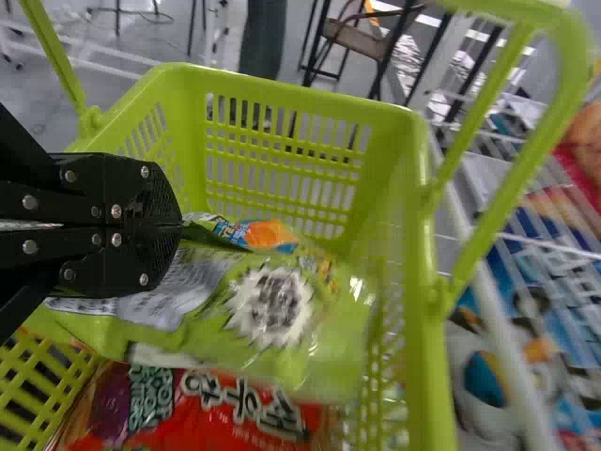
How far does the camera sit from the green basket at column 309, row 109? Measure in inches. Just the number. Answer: 12
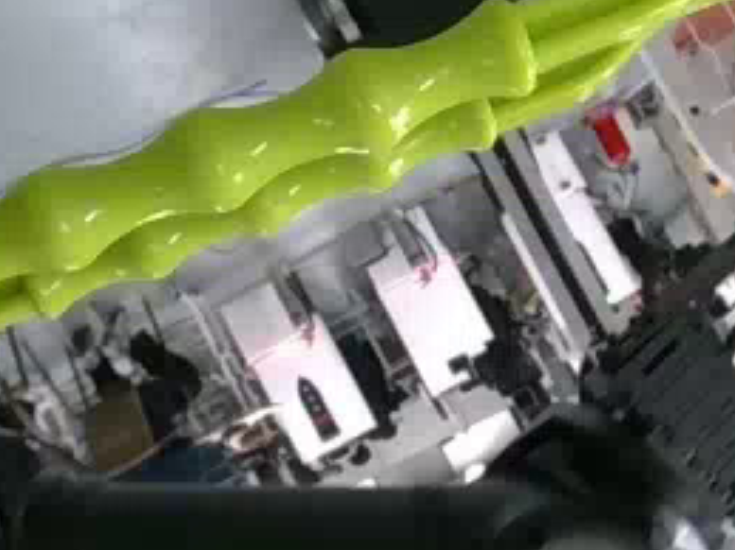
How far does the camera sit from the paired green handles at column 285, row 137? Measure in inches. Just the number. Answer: 6
